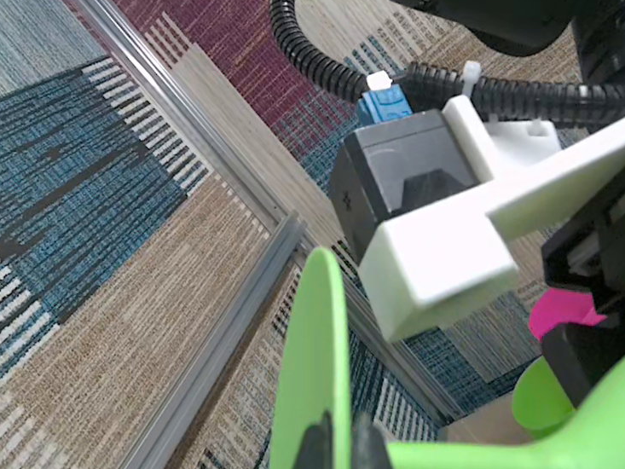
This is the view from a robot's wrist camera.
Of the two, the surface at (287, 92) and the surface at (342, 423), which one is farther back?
surface at (287, 92)
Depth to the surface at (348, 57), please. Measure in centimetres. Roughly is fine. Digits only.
75
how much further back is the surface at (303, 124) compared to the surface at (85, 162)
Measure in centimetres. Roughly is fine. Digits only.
12
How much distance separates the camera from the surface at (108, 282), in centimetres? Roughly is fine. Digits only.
65
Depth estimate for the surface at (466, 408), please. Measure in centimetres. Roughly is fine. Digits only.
98
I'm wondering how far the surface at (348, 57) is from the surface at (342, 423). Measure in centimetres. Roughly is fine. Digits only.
71
